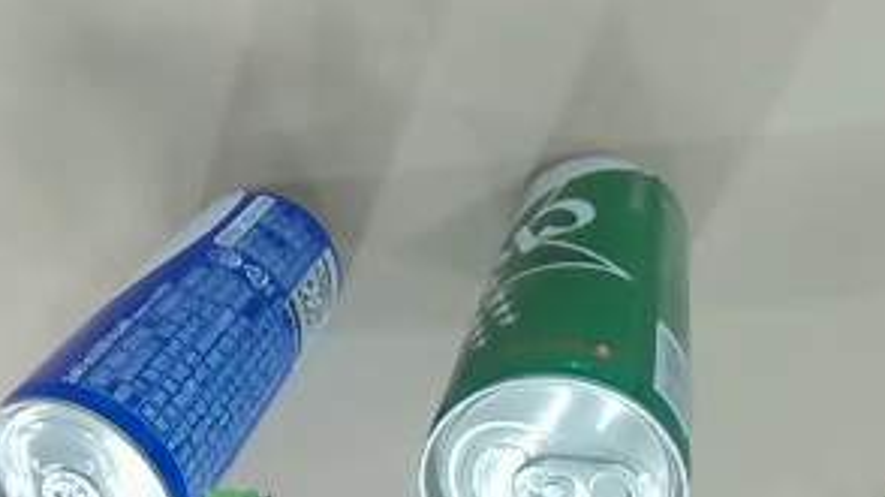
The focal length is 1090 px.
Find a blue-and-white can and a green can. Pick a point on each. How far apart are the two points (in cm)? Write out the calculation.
Blue-and-white can: at (158, 384), depth ≈ 23.4 cm
Green can: at (567, 384), depth ≈ 19.4 cm
Difference in the image plane ≈ 8.9 cm
Depth difference = 23.4 - 19.4 = 4.0 cm
Straight-line distance = sqrt(difference in the image plane^2 + depth difference^2) = sqrt(8.9^2 + 4.0^2) = 9.8 cm
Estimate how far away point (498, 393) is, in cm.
19.7
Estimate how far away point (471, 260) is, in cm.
33.3
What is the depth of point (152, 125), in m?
0.334
